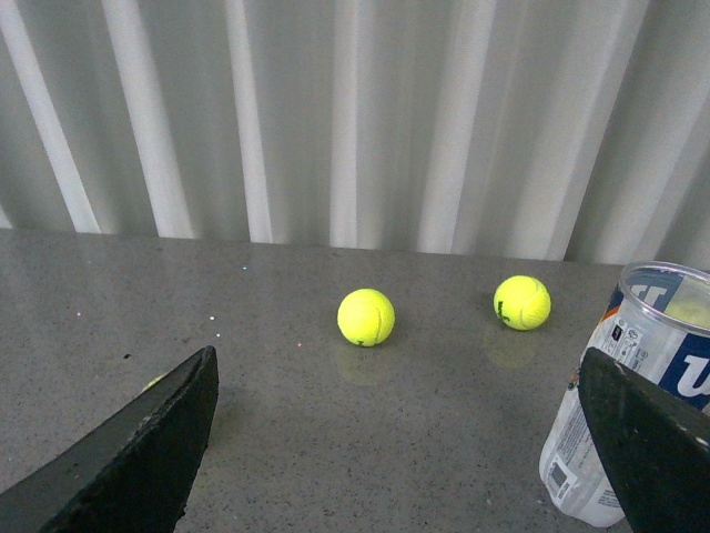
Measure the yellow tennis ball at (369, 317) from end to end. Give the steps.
True size ~ 6.7 cm
Edge pixels: (337, 317), (394, 317)
Size in the image = 394 - 337 = 57 px
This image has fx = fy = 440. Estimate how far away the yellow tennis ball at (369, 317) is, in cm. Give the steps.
Depth = focal length * true size / size in the image = 440 * 6.7 / 57 = 51.7 cm
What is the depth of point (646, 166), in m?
0.661
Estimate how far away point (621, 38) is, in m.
0.561
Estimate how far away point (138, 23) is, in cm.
56.6
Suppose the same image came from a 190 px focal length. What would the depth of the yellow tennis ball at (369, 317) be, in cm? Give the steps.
Depth = focal length * true size / size in the image = 190 * 6.7 / 57 = 22.3 cm
